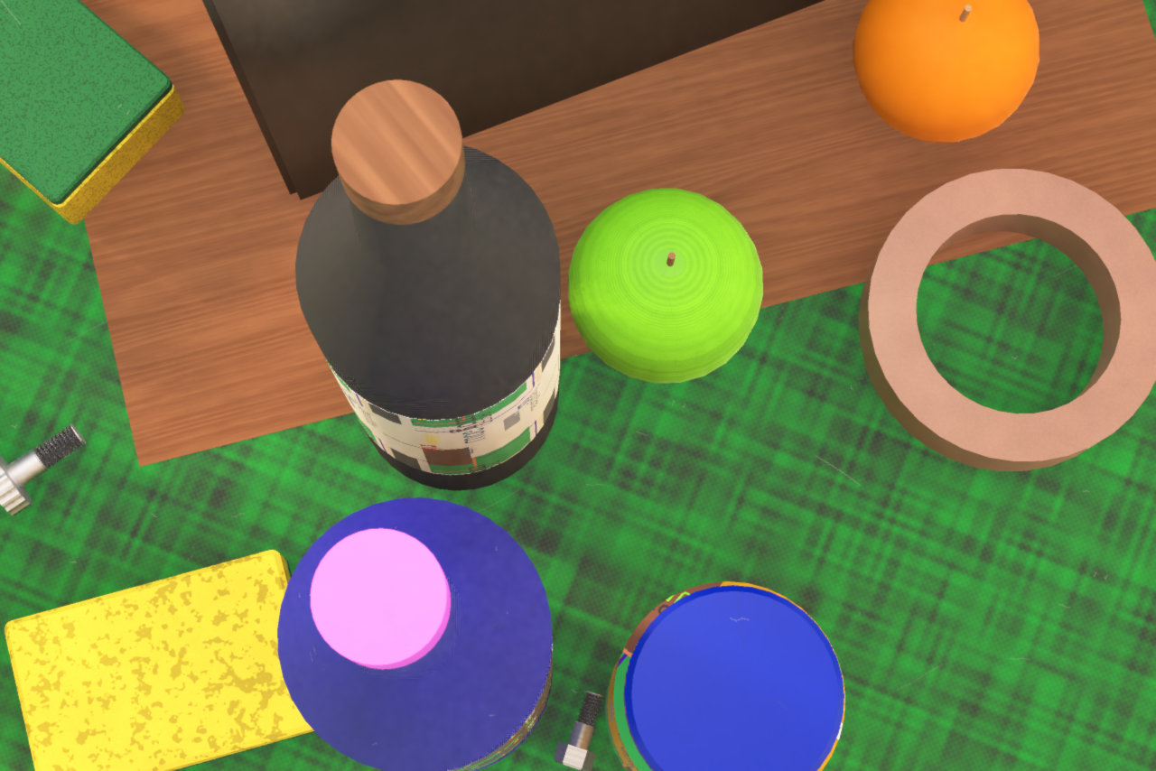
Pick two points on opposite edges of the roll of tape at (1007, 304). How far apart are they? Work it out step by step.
Actual span ≈ 11.3 cm
Edge pixels: (1007, 169), (1007, 470)
Span in pixels = 470 − 169 = 301 px
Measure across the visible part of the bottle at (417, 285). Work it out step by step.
Actual span ≈ 7.4 cm
Edge pixels: (296, 285), (559, 285)
Span in pixels = 559 − 296 = 263 px
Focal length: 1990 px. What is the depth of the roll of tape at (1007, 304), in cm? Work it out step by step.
Depth = focal length × actual span ÷ span in pixels = 1990 × 11.3 ÷ 301 = 74.7 cm
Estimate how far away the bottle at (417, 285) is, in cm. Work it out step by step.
Depth = focal length × actual span ÷ span in pixels = 1990 × 7.4 ÷ 263 = 56.0 cm
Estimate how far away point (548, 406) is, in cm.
69.6
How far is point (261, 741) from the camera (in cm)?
70.5
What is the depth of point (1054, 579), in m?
0.74
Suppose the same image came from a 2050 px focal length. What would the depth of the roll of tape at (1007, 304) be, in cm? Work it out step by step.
Depth = focal length × actual span ÷ span in pixels = 2050 × 11.3 ÷ 301 = 77.0 cm
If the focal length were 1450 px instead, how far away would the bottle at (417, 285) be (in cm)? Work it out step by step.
Depth = focal length × actual span ÷ span in pixels = 1450 × 7.4 ÷ 263 = 40.8 cm
